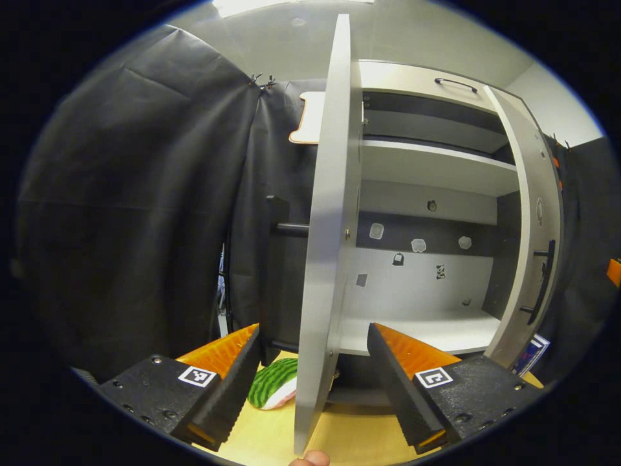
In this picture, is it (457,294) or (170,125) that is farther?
(457,294)

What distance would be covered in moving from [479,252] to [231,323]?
35.09 inches

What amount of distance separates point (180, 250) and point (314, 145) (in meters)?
0.577

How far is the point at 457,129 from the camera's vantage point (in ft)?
1.352

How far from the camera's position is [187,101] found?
1.302 ft

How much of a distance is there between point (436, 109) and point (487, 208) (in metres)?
0.403

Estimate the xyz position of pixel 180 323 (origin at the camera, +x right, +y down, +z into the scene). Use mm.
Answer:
(-354, 274, 424)

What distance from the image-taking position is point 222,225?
0.592m

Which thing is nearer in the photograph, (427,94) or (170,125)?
(427,94)

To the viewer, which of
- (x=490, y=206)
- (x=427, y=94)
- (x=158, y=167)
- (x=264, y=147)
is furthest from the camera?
(x=264, y=147)

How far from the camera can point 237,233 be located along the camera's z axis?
0.647 meters

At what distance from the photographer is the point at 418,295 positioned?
555mm

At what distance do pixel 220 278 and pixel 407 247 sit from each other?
24.04 inches

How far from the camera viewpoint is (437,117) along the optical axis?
0.388m

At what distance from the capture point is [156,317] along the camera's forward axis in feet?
1.159

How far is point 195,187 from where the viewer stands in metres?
0.481

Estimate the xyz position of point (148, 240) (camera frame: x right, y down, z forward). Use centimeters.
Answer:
(-36.1, 1.7, 35.6)

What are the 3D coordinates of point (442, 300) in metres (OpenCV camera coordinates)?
(0.421, 0.245, 0.531)

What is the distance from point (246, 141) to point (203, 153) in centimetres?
22.5

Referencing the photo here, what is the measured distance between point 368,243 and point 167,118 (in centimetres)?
70.4

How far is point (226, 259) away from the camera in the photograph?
2.075 ft

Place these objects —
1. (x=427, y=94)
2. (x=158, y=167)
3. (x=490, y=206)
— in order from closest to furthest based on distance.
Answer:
(x=427, y=94) < (x=158, y=167) < (x=490, y=206)

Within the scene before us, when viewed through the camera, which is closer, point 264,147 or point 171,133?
point 171,133
